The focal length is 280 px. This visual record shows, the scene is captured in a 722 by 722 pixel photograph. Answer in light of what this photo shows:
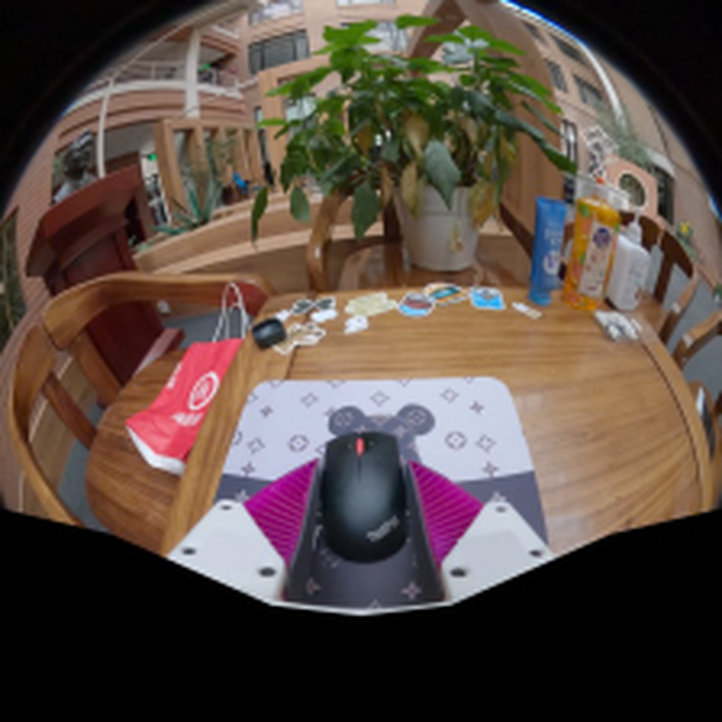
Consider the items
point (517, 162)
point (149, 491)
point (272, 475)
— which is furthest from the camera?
point (517, 162)

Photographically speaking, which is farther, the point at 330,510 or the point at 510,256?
the point at 510,256

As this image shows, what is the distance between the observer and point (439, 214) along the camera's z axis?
2.155 ft

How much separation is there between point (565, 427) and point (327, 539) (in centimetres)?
22.3

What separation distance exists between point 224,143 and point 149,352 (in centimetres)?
516.5

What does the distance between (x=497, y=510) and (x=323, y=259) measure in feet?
2.233

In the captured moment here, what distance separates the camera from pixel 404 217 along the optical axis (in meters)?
0.739

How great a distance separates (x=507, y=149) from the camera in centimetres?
53.8

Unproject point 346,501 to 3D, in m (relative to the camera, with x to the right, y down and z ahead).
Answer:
(-0.009, 0.085, 0.154)

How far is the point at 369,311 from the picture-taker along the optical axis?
371mm

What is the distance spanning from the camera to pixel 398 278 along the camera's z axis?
0.796 metres

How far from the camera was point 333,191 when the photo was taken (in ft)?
2.532

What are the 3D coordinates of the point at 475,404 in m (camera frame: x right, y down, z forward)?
(0.102, 0.040, 0.237)

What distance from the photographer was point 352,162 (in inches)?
23.50

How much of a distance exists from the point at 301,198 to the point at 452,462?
86.8 centimetres

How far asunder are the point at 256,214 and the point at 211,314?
1137mm

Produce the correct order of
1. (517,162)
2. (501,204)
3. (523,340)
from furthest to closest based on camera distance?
(517,162), (501,204), (523,340)

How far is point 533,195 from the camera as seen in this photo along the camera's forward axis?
1.070 m

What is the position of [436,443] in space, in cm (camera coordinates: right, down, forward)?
(6.0, 6.6, 21.4)

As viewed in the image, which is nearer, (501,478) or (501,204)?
(501,478)

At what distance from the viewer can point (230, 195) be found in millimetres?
4783

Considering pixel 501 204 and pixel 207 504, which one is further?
pixel 501 204

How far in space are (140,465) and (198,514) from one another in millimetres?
384
